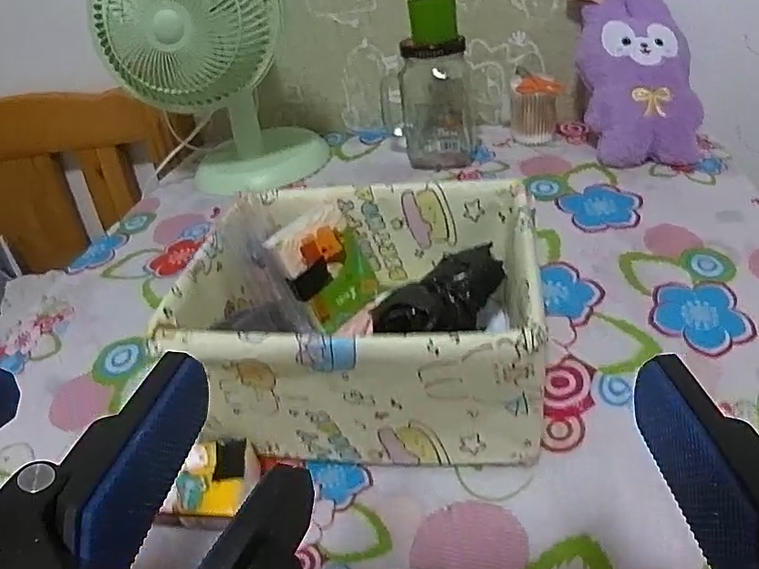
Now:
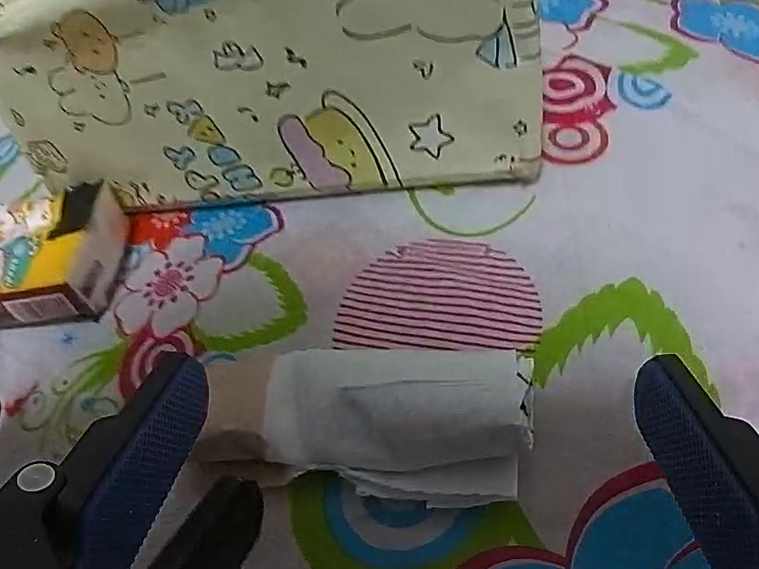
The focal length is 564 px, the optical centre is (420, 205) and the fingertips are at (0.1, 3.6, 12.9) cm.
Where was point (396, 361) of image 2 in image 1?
out of view
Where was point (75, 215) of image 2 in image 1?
[232, 465]
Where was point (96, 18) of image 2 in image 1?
[266, 365]
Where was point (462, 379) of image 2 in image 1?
out of view
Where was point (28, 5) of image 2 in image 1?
[212, 342]
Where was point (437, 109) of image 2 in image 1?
[478, 431]
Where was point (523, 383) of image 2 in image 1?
out of view
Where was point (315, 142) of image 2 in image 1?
[400, 441]
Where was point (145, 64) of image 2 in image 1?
[294, 390]
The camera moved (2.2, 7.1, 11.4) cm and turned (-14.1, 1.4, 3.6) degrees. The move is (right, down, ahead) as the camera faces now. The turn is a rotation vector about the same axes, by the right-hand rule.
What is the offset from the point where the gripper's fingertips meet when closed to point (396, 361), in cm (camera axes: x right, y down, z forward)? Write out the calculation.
Match in image 1: out of view, so can't triangulate
Estimated depth ≈ 12.5 cm
Right of the camera = (x - centre x) * depth / focal length = (396 - 420) * 12.5 / 564 = -0.5 cm
Down from the camera = (y - centre y) * depth / focal length = (361 - 205) * 12.5 / 564 = 3.5 cm
Offset = (right, down, depth) - fingertips = (-0.5, 3.5, 12.5) - (0.1, 3.6, 12.9) = (-0.6, -0.1, -0.4) cm
Is that point where the fingertips would close? yes
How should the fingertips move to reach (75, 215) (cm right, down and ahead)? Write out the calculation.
Match in image 1: (232, 465)
Lens distortion: too large to triangulate
Estimated depth ≈ 17.0 cm
Right of the camera ≈ -12.1 cm
Down from the camera ≈ 0.4 cm
Offset = (right, down, depth) - fingertips = (-12.1, 0.4, 17.0) - (0.1, 3.6, 12.9) = (-12.2, -3.2, 4.1) cm
Is that point where the fingertips would close? no
